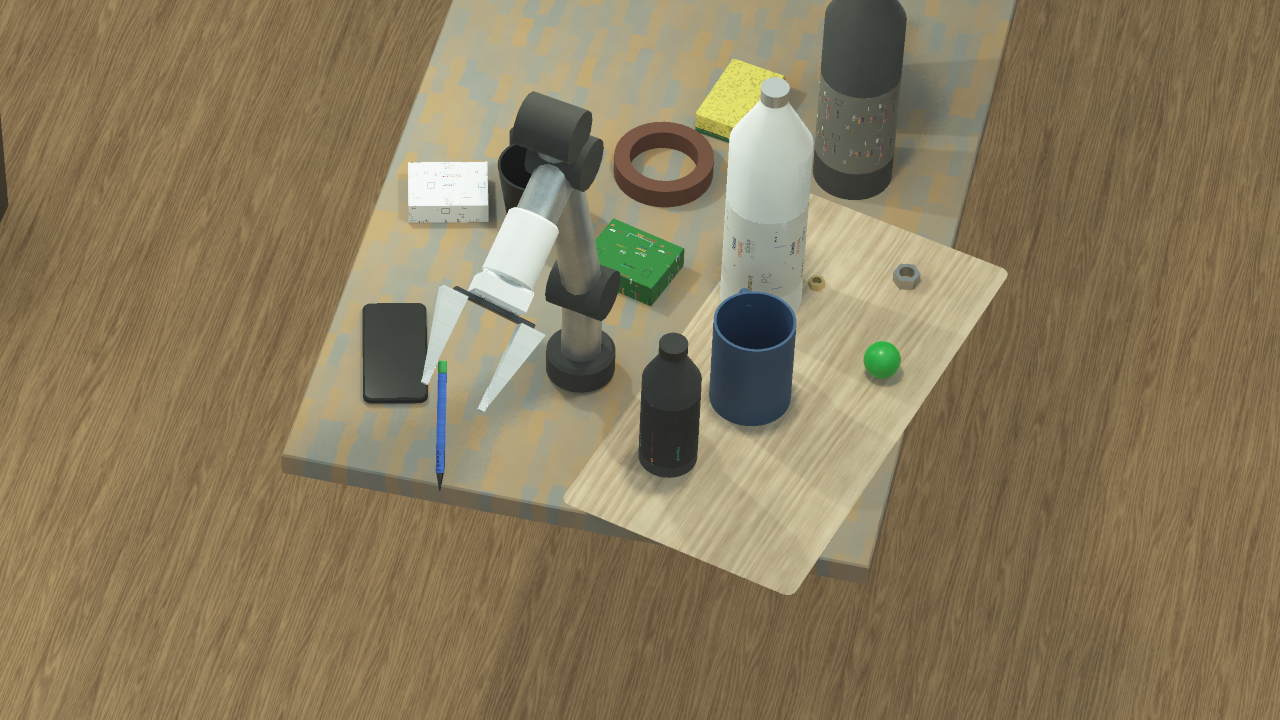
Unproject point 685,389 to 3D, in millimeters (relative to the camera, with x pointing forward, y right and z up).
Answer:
(5056, 47, -30)

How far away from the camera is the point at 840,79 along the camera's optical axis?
5.31 m

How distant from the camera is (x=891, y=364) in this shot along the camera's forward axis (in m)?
5.22

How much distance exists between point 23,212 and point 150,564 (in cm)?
64.0

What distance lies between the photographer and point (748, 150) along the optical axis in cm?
512.9

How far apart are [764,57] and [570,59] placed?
0.720 feet

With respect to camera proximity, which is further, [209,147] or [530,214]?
[209,147]

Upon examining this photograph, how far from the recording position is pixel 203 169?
21.529 ft

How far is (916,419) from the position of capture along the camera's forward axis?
6293 millimetres

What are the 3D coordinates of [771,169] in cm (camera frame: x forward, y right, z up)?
(512.7, 13.6, 19.8)

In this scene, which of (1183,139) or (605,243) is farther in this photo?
(1183,139)

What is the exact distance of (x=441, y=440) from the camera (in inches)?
191.47

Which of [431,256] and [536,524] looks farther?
[536,524]

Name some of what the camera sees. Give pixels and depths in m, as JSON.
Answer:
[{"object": "pen", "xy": [441, 421], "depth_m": 4.865}, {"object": "phone", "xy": [394, 353], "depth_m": 5.242}]

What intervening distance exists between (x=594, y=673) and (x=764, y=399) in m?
0.91

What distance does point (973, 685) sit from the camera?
599.6 cm

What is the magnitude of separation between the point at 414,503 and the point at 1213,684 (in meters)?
1.01

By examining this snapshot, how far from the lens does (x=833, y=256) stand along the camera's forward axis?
537.1 centimetres
